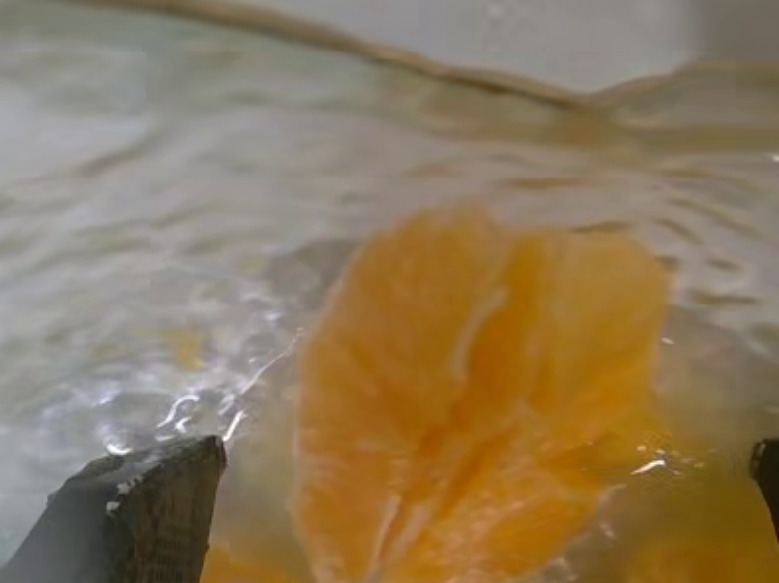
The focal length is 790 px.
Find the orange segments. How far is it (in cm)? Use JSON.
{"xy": [469, 421], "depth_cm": 8.6}
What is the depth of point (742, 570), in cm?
9.7
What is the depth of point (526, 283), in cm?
8.1
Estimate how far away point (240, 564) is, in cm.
10.7
